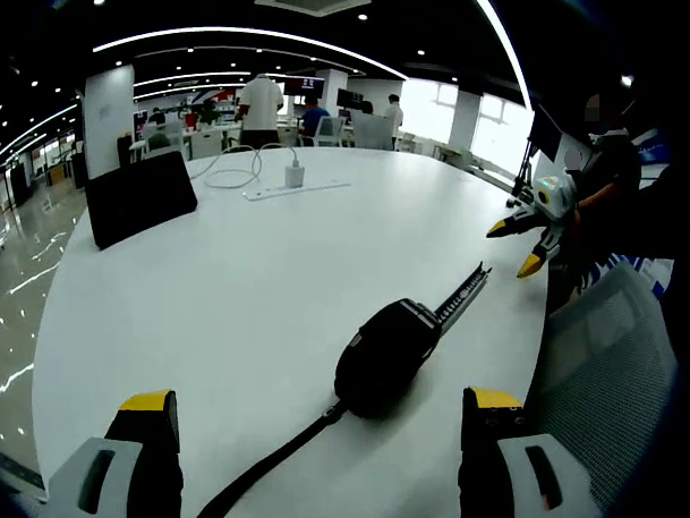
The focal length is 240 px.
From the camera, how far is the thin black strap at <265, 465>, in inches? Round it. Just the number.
5
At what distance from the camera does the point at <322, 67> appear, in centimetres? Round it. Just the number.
499
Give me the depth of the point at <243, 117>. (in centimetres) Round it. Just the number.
260
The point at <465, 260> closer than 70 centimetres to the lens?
yep
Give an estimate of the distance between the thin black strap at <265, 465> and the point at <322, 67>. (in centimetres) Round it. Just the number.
725
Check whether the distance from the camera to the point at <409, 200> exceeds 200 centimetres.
nope
